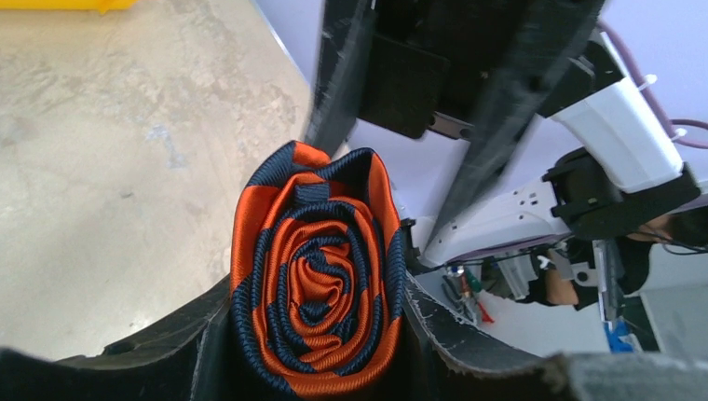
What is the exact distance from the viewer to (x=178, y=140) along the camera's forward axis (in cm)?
47.3

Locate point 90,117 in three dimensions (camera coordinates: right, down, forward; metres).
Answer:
(-0.263, -0.082, 0.392)

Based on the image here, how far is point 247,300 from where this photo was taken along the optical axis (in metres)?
0.094

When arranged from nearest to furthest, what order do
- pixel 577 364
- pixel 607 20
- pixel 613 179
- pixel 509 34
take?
pixel 577 364 < pixel 509 34 < pixel 613 179 < pixel 607 20

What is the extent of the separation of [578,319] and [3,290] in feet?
9.410

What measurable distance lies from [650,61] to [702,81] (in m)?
0.078

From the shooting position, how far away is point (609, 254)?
2.644 feet

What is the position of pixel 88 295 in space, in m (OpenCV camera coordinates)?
(-0.234, 0.083, 0.346)

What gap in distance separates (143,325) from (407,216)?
662 millimetres

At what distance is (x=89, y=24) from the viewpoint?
0.419m

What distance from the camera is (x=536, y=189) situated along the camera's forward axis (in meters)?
0.490

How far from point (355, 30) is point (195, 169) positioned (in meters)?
0.374

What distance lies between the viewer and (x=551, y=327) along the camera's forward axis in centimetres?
212.0

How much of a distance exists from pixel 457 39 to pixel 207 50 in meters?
0.482

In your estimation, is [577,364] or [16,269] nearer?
[577,364]

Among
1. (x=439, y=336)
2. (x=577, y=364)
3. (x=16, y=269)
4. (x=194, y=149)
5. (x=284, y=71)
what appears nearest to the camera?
(x=577, y=364)

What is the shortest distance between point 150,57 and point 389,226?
18.80 inches

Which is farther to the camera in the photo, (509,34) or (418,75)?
(418,75)

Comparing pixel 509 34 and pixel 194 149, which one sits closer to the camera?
pixel 509 34

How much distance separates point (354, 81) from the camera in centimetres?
18.0

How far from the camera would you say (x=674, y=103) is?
607mm

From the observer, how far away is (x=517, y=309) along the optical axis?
1.874 metres

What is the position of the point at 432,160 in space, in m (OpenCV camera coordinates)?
(0.164, -0.083, 0.848)
